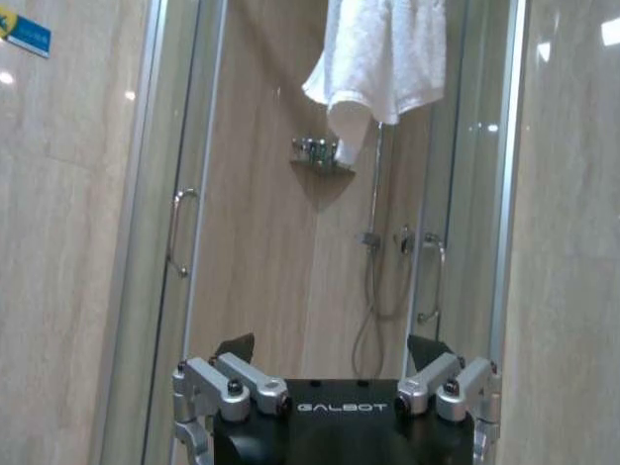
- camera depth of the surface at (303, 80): 1.49 metres.
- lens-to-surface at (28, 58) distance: 0.89 metres.
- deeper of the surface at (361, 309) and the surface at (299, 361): The surface at (299, 361).
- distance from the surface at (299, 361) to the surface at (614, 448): 1.12 metres.
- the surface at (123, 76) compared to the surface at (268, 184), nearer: The surface at (123, 76).
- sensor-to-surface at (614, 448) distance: 0.74 metres.
